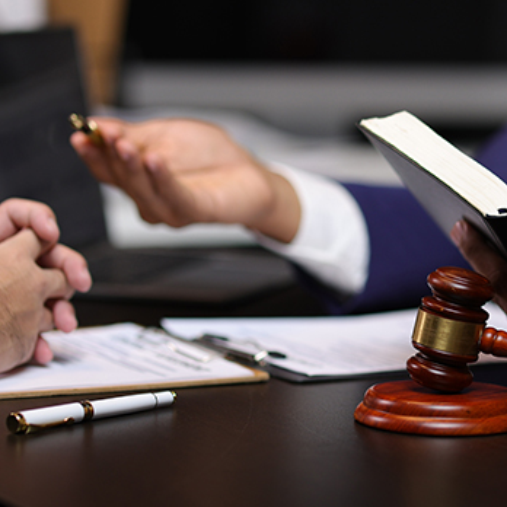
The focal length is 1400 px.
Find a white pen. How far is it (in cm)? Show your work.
Pixel: (86, 411)
Opposite edges: (6, 424), (175, 397)
Size in the image = sqrt((175 - 6)^2 + (424 - 397)^2) = 171 px
True size: about 9.9 cm
Depth = focal length * true size / size in the image = 1400 * 9.9 / 171 = 81.1 cm
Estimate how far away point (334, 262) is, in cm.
124.2
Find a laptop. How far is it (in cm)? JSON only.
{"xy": [53, 174], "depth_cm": 150.1}
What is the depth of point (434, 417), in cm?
82.0
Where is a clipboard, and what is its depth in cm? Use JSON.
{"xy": [120, 364], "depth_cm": 95.2}
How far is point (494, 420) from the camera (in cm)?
82.5
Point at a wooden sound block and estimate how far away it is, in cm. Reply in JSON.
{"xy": [442, 410], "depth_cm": 82.2}
